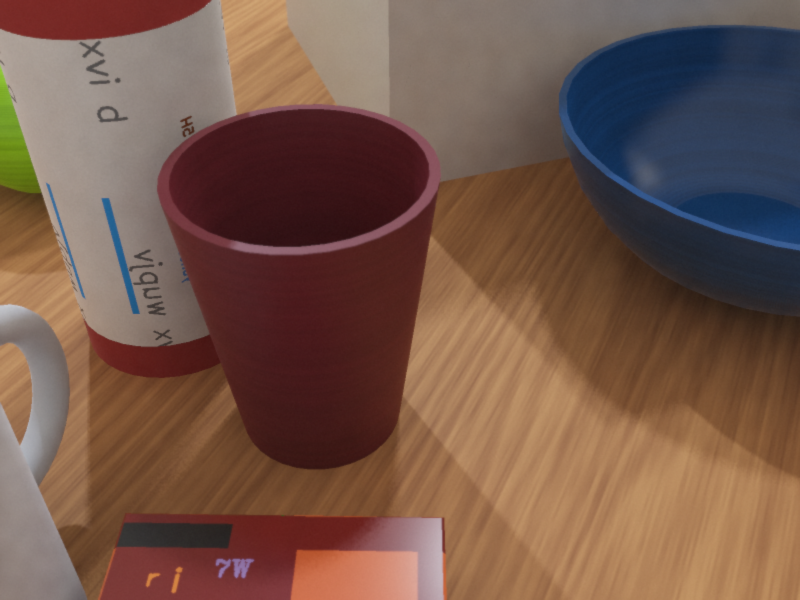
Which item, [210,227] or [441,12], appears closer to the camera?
[210,227]

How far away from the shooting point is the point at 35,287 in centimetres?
33.4

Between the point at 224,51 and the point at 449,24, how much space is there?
0.123 meters

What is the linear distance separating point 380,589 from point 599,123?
233 millimetres

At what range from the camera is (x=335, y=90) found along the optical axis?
1.465 ft

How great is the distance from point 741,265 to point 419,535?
134mm

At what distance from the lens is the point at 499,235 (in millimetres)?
360

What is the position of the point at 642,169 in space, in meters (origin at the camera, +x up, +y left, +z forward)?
(0.058, -0.107, 0.375)

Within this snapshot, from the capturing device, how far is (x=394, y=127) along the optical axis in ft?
0.800

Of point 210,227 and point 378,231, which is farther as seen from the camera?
point 210,227

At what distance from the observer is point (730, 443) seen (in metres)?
0.273

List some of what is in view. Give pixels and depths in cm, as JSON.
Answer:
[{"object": "cup", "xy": [315, 304], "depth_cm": 21.0}]

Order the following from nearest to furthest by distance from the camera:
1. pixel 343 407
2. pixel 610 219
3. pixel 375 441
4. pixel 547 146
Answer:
1. pixel 343 407
2. pixel 375 441
3. pixel 610 219
4. pixel 547 146

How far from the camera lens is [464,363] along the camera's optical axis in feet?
0.988

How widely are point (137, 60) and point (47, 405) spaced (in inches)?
3.90

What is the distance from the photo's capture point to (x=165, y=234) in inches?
10.22

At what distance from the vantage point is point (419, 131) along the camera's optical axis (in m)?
0.372

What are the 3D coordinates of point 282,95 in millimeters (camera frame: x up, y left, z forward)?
(110, 63, 459)
